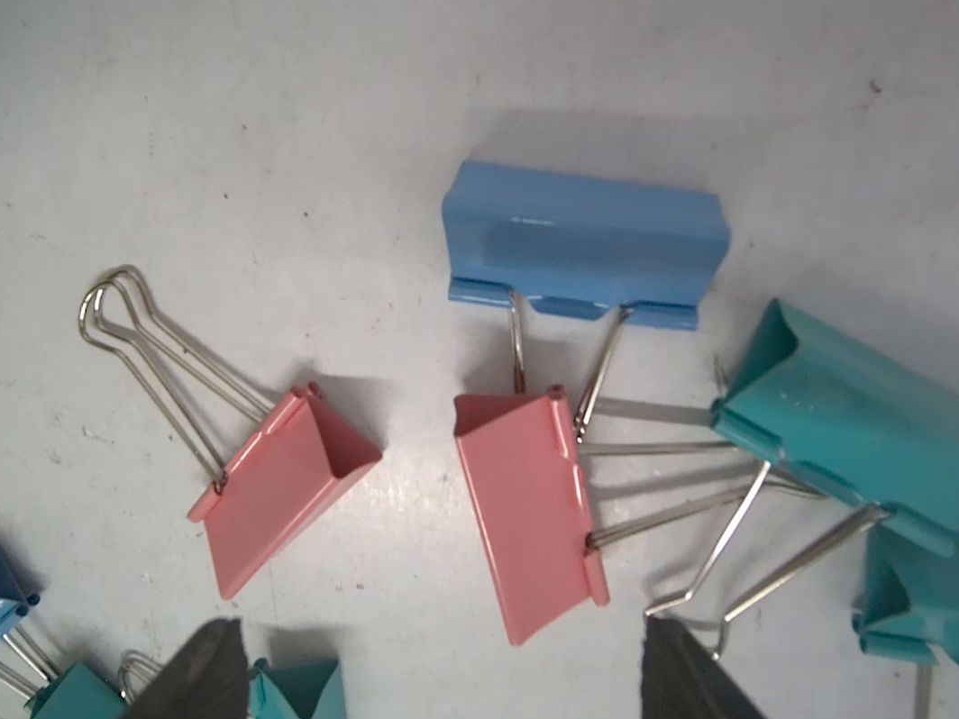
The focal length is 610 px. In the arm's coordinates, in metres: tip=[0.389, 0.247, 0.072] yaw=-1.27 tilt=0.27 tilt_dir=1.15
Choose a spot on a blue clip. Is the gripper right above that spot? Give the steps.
Blue clip: at (588, 245)
Going straight down, the gripper lands at: (484, 502)
Error right in the picture ≈ 0.018 m
Error up in the picture ≈ 0.053 m
Picture right, in the arm's axes = (cos(yaw), sin(yaw)) = (cos(-1.27), sin(-1.27)) = (0.296, -0.955)
Picture up, in the arm's axes = (-sin(yaw), cos(yaw)) = (0.955, 0.296)
Move = error right · picture right + error up · picture up = 0.018 · (0.296, -0.955) + 0.053 · (0.955, 0.296) = (0.056, -0.002) m
Target = tip + move = (0.389, 0.247) + (0.056, -0.002) = (0.445, 0.245) m
Distance to move = √(0.056² + (-0.002)²) = 0.056 m
Lined up (within 0.02 m)? 0.056 ≥ 0.02, so no
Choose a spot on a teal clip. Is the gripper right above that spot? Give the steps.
Teal clip: at (882, 440)
Going straight down, the gripper lands at: (484, 502)
Error right in the picture ≈ 0.074 m
Error up in the picture ≈ 0.022 m
Picture right, in the arm's axes = (cos(yaw), sin(yaw)) = (cos(-1.27), sin(-1.27)) = (0.296, -0.955)
Picture up, in the arm's axes = (-sin(yaw), cos(yaw)) = (0.955, 0.296)
Move = error right · picture right + error up · picture up = 0.074 · (0.296, -0.955) + 0.022 · (0.955, 0.296) = (0.043, -0.064) m
Target = tip + move = (0.389, 0.247) + (0.043, -0.064) = (0.432, 0.183) m
Distance to move = √(0.043² + (-0.064)²) = 0.077 m
Lined up (within 0.02 m)? 0.077 ≥ 0.02, so no
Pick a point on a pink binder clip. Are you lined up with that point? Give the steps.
Pink binder clip: at (305, 455)
Going straight down, the gripper lands at: (484, 502)
Error right in the picture ≈ -0.043 m
Error up in the picture ≈ 0.003 m
Picture right, in the arm's axes = (cos(yaw), sin(yaw)) = (cos(-1.27), sin(-1.27)) = (0.296, -0.955)
Picture up, in the arm's axes = (-sin(yaw), cos(yaw)) = (0.955, 0.296)
Move = error right · picture right + error up · picture up = -0.043 · (0.296, -0.955) + 0.003 · (0.955, 0.296) = (-0.010, 0.042) m
Target = tip + move = (0.389, 0.247) + (-0.010, 0.042) = (0.379, 0.289) m
Distance to move = √((-0.010)² + 0.042²) = 0.043 m
Lined up (within 0.02 m)? 0.043 ≥ 0.02, so no
